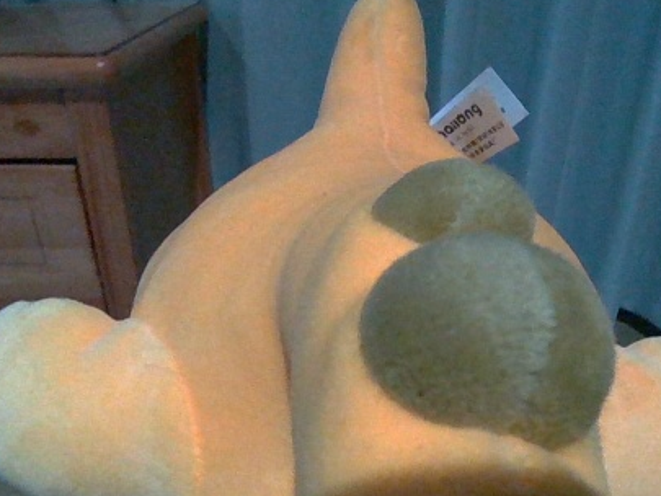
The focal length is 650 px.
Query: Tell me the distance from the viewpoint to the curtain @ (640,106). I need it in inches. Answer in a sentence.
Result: It's 33.8 inches away.
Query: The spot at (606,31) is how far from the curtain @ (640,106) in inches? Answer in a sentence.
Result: I'd say 4.2 inches.
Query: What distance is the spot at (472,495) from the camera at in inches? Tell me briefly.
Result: 2.0 inches from the camera.
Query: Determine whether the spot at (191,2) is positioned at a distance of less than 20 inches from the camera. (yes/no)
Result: No.
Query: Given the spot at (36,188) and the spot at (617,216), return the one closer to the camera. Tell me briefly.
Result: Looks like the spot at (36,188).
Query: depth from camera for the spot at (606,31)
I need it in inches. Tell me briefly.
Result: 33.3 inches or so.
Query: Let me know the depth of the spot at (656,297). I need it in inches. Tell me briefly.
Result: Roughly 39.1 inches from the viewpoint.
